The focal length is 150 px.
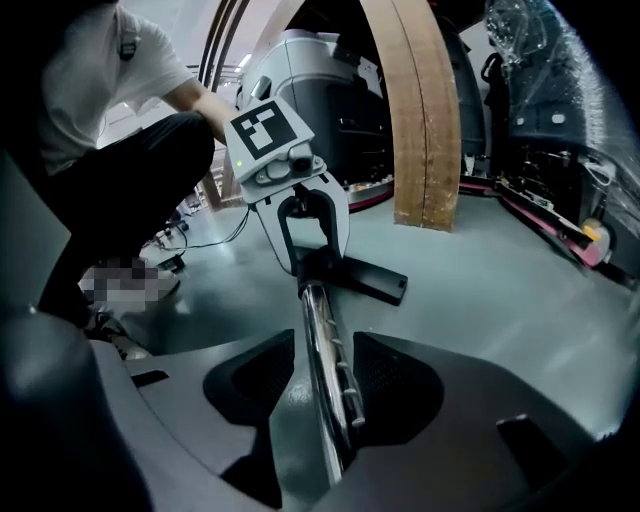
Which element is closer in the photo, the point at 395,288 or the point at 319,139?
the point at 395,288

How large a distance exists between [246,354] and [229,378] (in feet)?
0.063

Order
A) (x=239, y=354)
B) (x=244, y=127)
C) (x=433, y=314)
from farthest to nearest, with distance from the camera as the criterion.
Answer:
1. (x=433, y=314)
2. (x=244, y=127)
3. (x=239, y=354)

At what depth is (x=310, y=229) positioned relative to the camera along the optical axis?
0.459 metres

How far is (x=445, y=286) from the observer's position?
195mm

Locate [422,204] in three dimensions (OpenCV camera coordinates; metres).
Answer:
(0.248, -0.130, 0.322)

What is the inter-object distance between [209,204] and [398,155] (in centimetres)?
179.6

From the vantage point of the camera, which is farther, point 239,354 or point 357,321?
point 357,321

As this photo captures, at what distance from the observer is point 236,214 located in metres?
0.938

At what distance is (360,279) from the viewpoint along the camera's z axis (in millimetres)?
210

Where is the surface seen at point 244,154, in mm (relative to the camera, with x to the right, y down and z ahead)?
(-76, -101, 122)

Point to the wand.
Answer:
[312,299]

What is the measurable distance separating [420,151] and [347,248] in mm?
280

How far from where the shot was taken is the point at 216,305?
0.797 feet

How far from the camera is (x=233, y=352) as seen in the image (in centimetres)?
6.3

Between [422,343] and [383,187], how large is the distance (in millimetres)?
571

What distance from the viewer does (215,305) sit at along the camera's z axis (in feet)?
0.795

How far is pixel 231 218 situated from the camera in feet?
2.844
